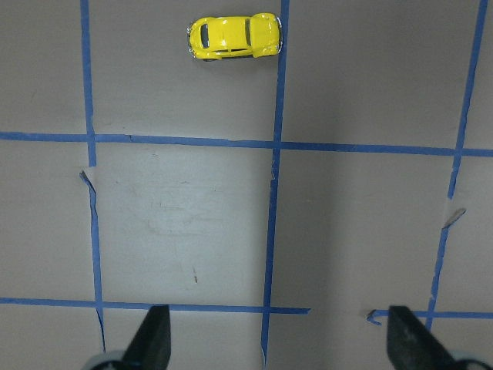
* **estimated depth of the car at column 223, row 38 (millimetres):** 412
* **longest extent of the car at column 223, row 38 (millimetres):** 112
